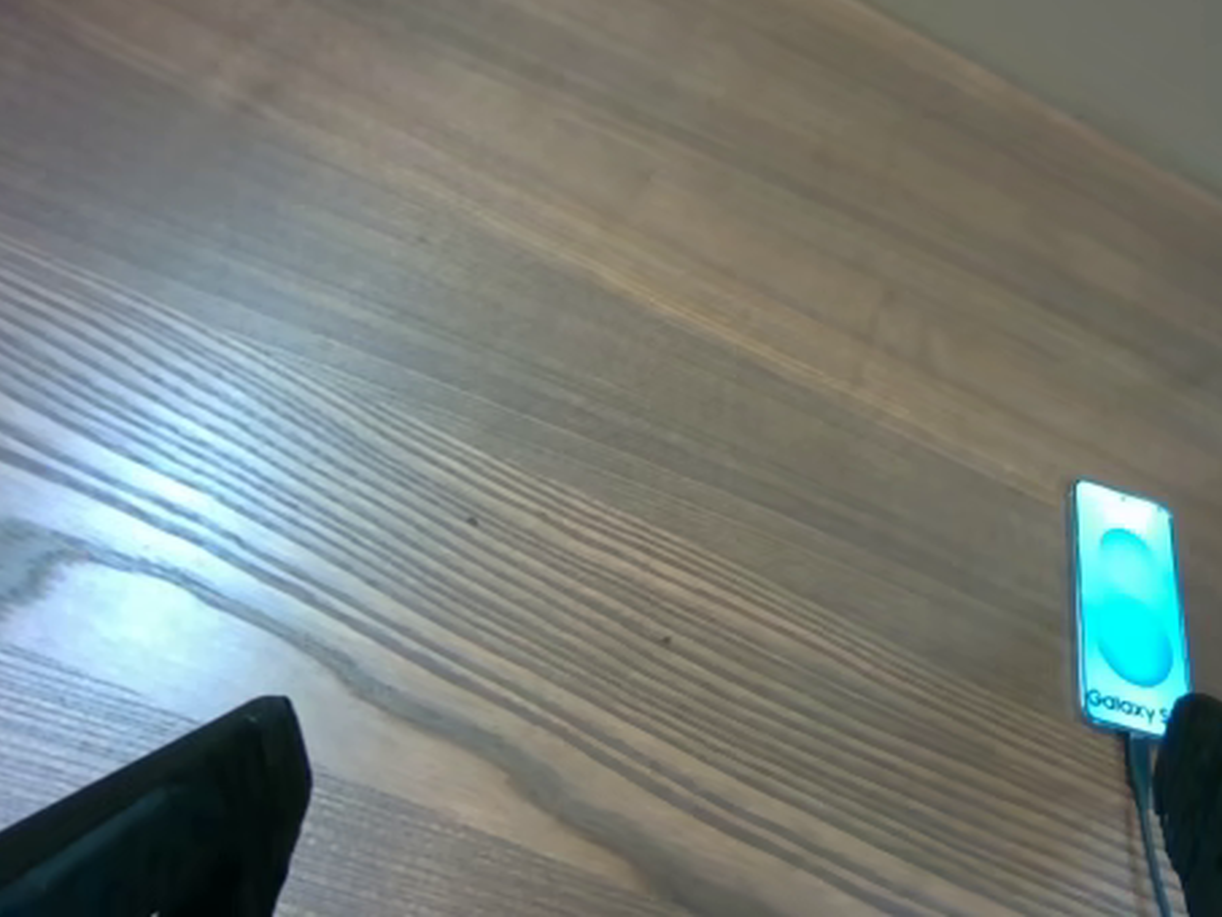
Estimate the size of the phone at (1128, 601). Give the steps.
True size ≈ 13.8 cm
Opposite edges: (1123, 495), (1135, 732)
Apparent size = √((1135 - 1123)² + (732 - 495)²) = 237 px
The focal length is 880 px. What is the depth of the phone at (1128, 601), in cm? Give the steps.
Depth = focal length × true size / apparent size = 880 × 13.8 / 237 = 51.2 cm
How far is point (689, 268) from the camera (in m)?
0.509
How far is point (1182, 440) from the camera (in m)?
0.580
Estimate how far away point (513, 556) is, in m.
0.397
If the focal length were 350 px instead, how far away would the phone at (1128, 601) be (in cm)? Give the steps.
Depth = focal length × true size / apparent size = 350 × 13.8 / 237 = 20.4 cm
